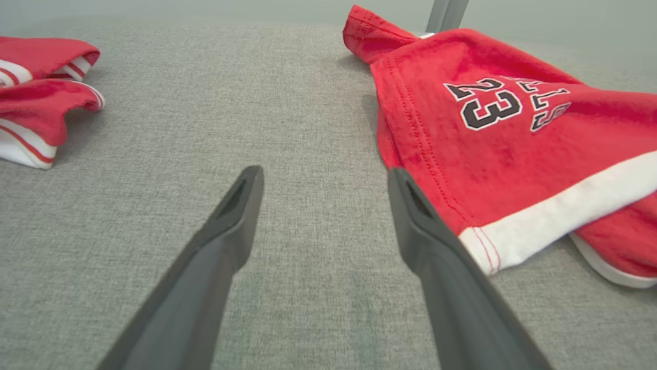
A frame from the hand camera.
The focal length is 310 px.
Seen from the camera, the spot at (503, 137) lies at a depth of 17.2 centimetres.
The z-distance from the camera to the spot at (364, 294) is 14.3 centimetres.
In this image, the depth of the spot at (539, 41) is roughly 67.3 centimetres.
The spot at (293, 107) lies at roughly 21.9 centimetres from the camera.
From the lens, the spot at (652, 170) is about 15.5 centimetres away.
The Euclidean distance from the spot at (1, 363) to the spot at (539, 41) measures 90.0 centimetres.
Depth-wise, of the spot at (1, 363) and the spot at (75, 200), the nearer is the spot at (1, 363).
From the spot at (293, 107) to the spot at (652, 170) it is 20.2 centimetres.
